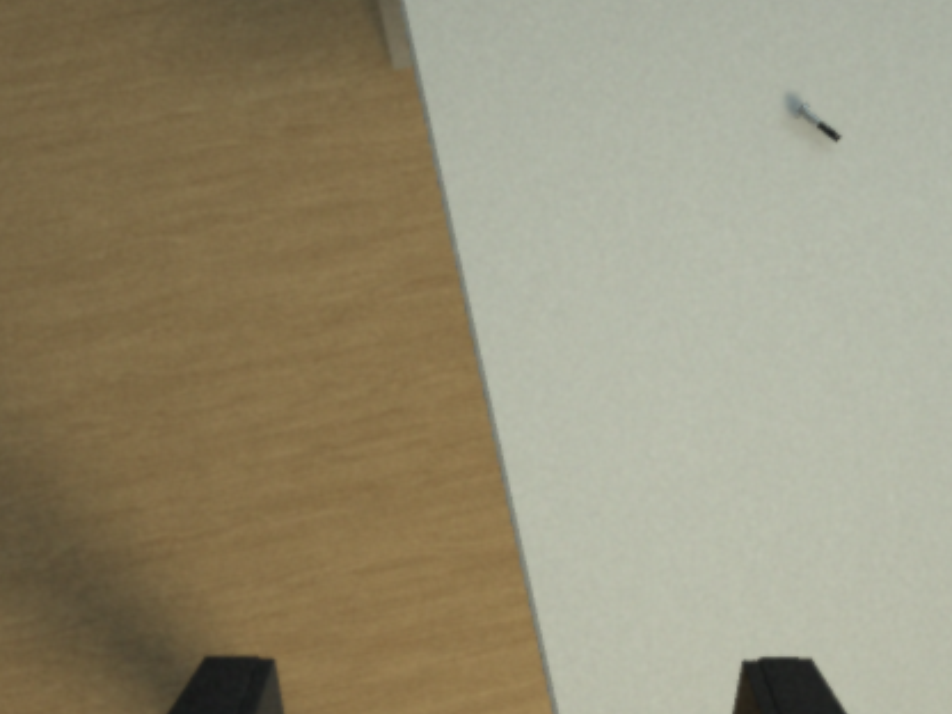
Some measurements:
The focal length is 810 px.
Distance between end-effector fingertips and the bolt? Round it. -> About 33 cm
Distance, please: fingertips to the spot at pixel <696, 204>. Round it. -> About 30 cm
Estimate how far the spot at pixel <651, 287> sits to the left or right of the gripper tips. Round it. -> Right: 6 cm
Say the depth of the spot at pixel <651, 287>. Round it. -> About 35 cm
